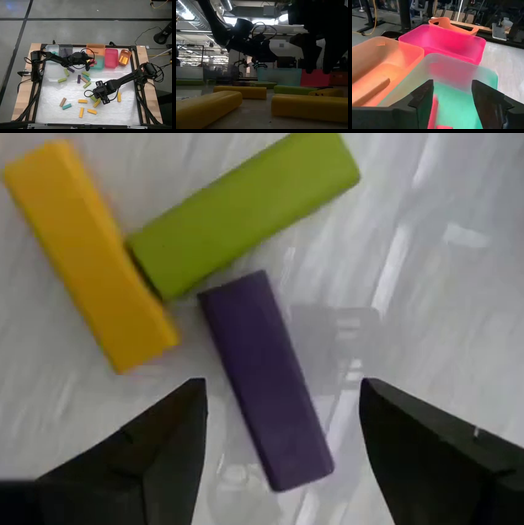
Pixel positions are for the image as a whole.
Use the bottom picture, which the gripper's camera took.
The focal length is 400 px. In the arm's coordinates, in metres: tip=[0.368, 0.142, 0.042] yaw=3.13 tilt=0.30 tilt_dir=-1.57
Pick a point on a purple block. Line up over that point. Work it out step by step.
Purple block: pixel (265, 380)
Going straight down, the gripper lands at: (272, 382)
Offset right in the picture ≈ -0.001 m
Offset up in the picture ≈ 0.000 m
Picture right, in the arm's axes = (cos(yaw), sin(yaw)) = (cos(3.13), sin(3.13)) = (-1.000, 0.012)
Picture up, in the arm's axes = (-sin(yaw), cos(yaw)) = (-0.012, -1.000)
Move = offset right × picture right + offset up × picture up = -0.001 × (-1.000, 0.012) + 0.000 × (-0.012, -1.000) = (0.001, 0.000) m
New position = tip + move = (0.368, 0.142) + (0.001, 0.000) = (0.369, 0.142) m
Length of the move = √(0.001² + 0.000²) = 0.001 m
Lined up before moving (within 0.02 m)? 0.001 < 0.02, so yes
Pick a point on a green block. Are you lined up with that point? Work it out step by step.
Green block: pixel (241, 200)
Going straight down, the gripper lands at: (272, 382)
Offset right in the picture ≈ -0.010 m
Offset up in the picture ≈ 0.059 m
Picture right, in the arm's axes = (cos(yaw), sin(yaw)) = (cos(3.13), sin(3.13)) = (-1.000, 0.012)
Picture up, in the arm's axes = (-sin(yaw), cos(yaw)) = (-0.012, -1.000)
Move = offset right × picture right + offset up × picture up = -0.010 × (-1.000, 0.012) + 0.059 × (-0.012, -1.000) = (0.009, -0.059) m
New position = tip + move = (0.368, 0.142) + (0.009, -0.059) = (0.377, 0.083) m
Length of the move = √(0.009² + (-0.059)²) = 0.060 m
Lined up (within 0.02 m)? 0.060 ≥ 0.02, so no
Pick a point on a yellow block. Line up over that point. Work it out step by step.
Yellow block: pixel (88, 250)
Going straight down, the gripper lands at: (272, 382)
Offset right in the picture ≈ -0.060 m
Offset up in the picture ≈ 0.043 m
Picture right, in the arm's axes = (cos(yaw), sin(yaw)) = (cos(3.13), sin(3.13)) = (-1.000, 0.012)
Picture up, in the arm's axes = (-sin(yaw), cos(yaw)) = (-0.012, -1.000)
Move = offset right × picture right + offset up × picture up = -0.060 × (-1.000, 0.012) + 0.043 × (-0.012, -1.000) = (0.059, -0.044) m
New position = tip + move = (0.368, 0.142) + (0.059, -0.044) = (0.427, 0.098) m
Length of the move = √(0.059² + (-0.044)²) = 0.074 m
Lined up before moving (within 0.02 m)? 0.074 ≥ 0.02, so no
